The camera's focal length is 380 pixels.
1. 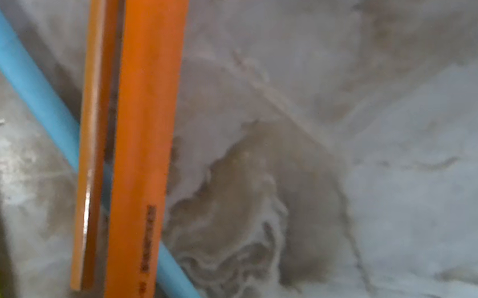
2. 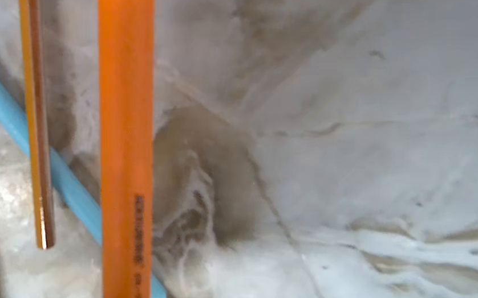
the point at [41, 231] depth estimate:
9.7 cm.
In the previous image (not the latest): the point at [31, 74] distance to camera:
6.6 cm.
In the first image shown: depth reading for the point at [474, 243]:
11.5 cm.
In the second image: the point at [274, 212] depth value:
12.3 cm.
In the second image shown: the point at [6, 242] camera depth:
10.5 cm.
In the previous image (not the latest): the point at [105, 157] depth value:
7.9 cm.
